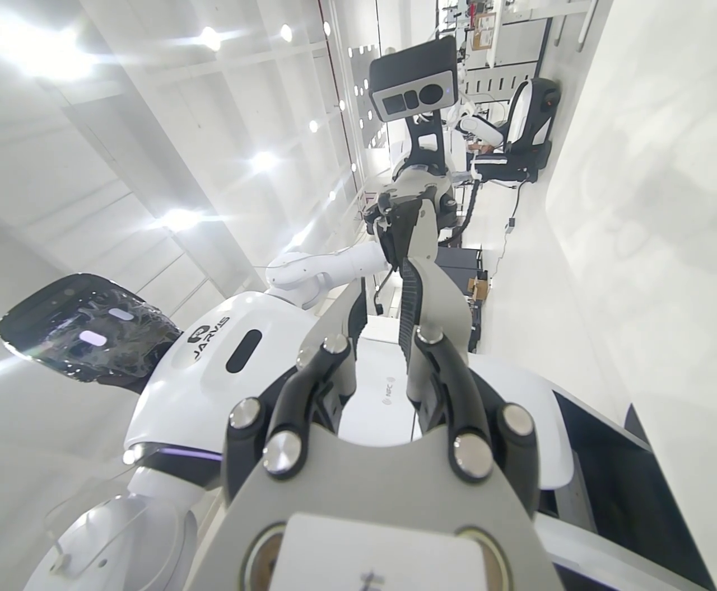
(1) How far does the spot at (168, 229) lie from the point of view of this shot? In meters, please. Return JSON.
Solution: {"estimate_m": 3.664}
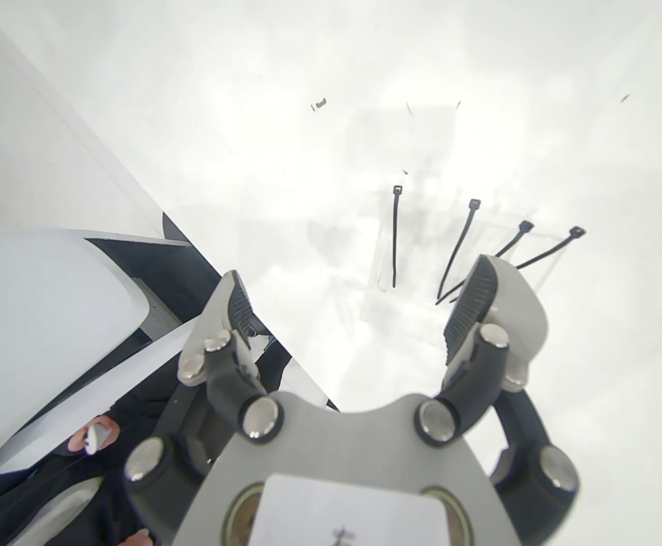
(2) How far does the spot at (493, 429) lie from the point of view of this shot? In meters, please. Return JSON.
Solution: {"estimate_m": 0.216}
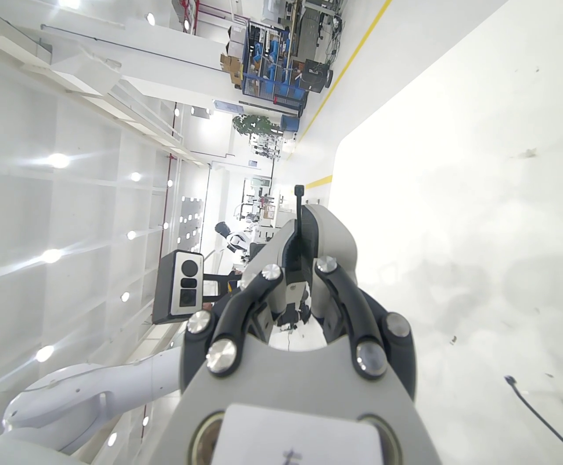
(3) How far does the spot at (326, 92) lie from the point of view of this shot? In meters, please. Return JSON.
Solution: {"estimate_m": 3.188}
